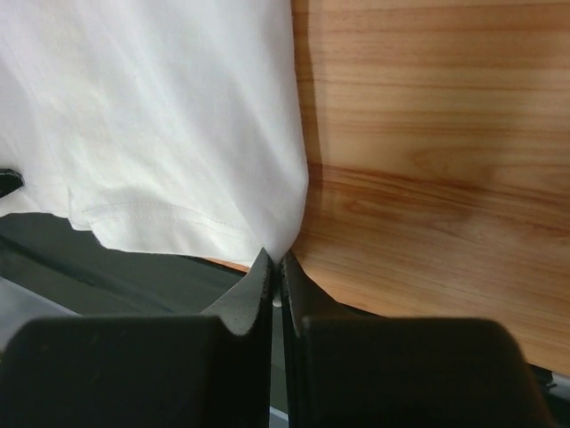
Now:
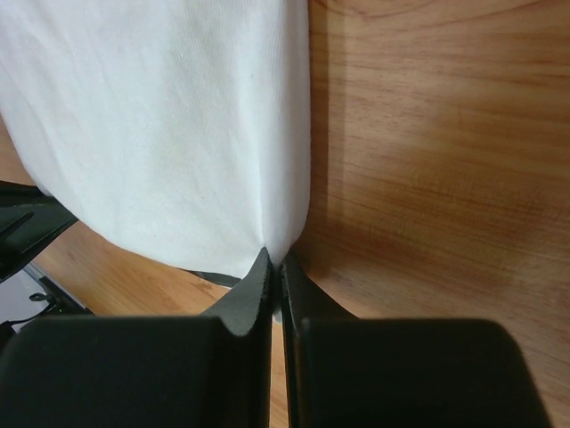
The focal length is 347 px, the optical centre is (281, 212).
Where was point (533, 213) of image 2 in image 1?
moved
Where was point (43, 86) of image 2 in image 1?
out of view
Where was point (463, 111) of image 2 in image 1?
moved
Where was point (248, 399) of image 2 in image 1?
on the gripper
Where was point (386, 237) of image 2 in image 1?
moved
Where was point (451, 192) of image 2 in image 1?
moved
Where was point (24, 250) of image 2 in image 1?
out of view
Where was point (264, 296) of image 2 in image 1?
on the gripper
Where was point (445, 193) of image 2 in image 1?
moved
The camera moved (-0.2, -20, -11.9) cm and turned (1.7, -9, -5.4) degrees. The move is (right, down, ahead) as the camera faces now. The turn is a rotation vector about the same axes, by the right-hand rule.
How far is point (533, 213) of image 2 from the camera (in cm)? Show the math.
Same point in image 1: it moved, so can't triangulate
Depth by eye ≈ 8.4 cm
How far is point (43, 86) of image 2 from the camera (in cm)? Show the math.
Same point in image 1: out of view, so can't triangulate
Depth by eye ≈ 20.0 cm
